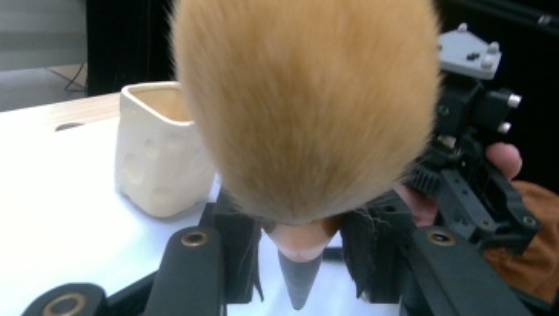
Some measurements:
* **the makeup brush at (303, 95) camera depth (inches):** 2.1
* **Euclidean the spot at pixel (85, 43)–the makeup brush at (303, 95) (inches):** 68.4
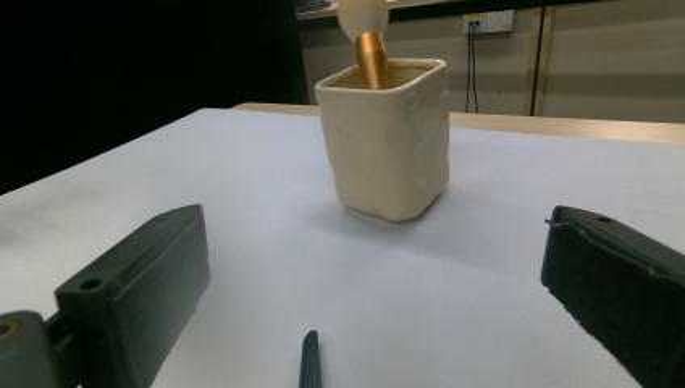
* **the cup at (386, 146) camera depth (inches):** 9.5
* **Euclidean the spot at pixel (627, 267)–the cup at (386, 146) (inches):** 7.2
